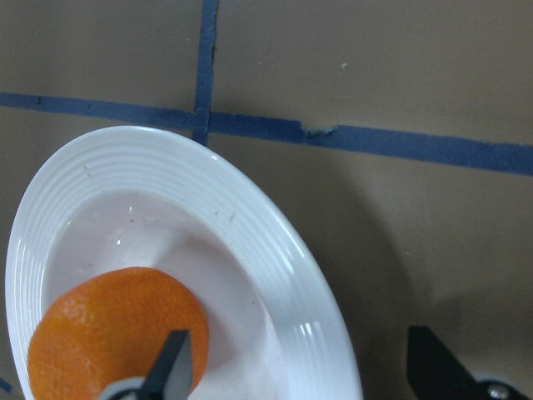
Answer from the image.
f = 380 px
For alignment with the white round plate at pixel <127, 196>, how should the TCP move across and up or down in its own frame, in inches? 3.1in to the left and 2.3in up.
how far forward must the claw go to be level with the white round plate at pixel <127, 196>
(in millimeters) 30mm.
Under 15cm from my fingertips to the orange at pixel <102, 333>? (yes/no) Yes.
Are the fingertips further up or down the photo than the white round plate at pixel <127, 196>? Down.
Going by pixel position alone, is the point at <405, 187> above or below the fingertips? Above.
